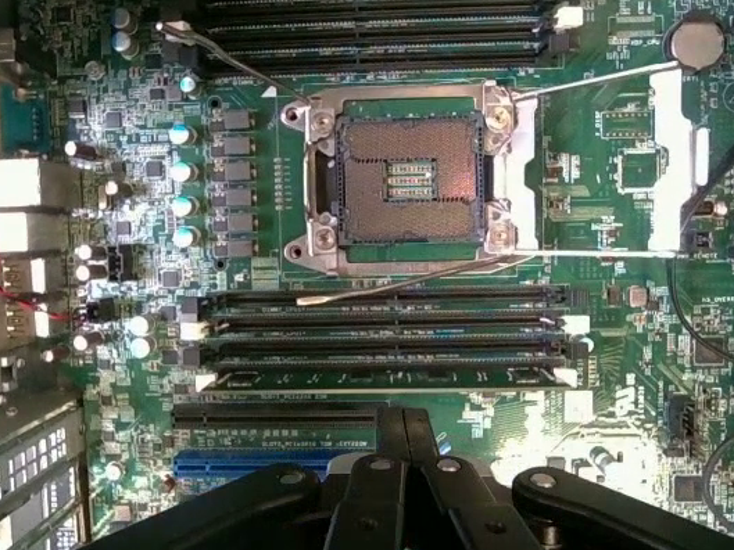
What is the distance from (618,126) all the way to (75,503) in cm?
27.2

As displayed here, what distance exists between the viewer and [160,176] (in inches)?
8.79

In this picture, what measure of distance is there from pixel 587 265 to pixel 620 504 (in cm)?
14.0

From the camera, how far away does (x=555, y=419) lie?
0.23 m

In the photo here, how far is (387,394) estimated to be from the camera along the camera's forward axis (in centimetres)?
22.5

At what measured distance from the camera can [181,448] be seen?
232 millimetres

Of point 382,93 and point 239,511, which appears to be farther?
point 382,93

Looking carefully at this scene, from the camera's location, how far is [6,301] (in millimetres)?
212

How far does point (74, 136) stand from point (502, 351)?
0.20 meters

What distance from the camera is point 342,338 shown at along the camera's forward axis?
0.23 m

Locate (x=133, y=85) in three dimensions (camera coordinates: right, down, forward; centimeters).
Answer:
(-9.6, -7.8, 22.2)

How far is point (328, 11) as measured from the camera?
0.21m

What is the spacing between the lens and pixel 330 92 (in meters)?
0.22

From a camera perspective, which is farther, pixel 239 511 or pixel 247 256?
pixel 247 256

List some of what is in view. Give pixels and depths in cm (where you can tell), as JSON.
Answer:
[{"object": "blue socket", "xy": [272, 460]}, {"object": "CPU socket", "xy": [398, 179], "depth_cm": 21.9}]

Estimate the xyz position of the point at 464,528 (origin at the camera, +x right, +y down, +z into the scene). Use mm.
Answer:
(15, 39, 85)
